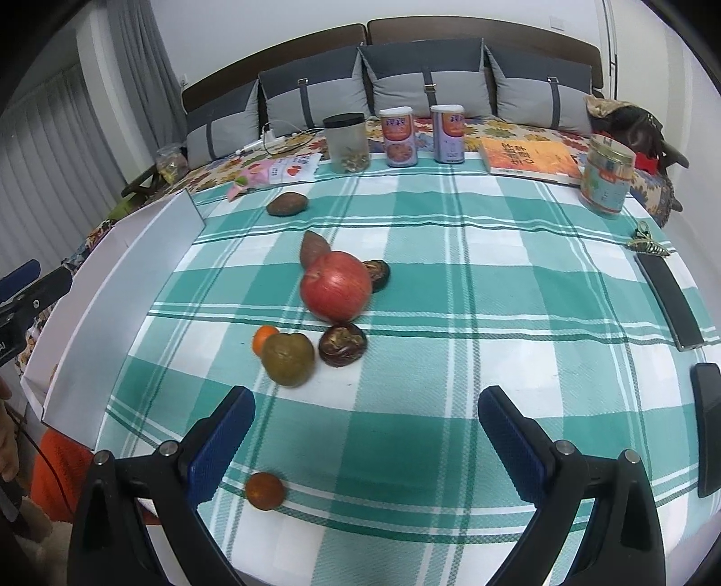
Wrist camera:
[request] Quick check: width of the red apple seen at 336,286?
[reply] Around 6.5 centimetres across.
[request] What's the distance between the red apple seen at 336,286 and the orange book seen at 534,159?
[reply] I get 48.5 centimetres.
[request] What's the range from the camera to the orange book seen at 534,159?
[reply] 41.1 centimetres or so.
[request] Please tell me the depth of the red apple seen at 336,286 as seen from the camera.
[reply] Looks like 23.6 centimetres.
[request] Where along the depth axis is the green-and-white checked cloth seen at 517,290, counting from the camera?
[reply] The green-and-white checked cloth seen at 517,290 sits about 26.2 centimetres away.
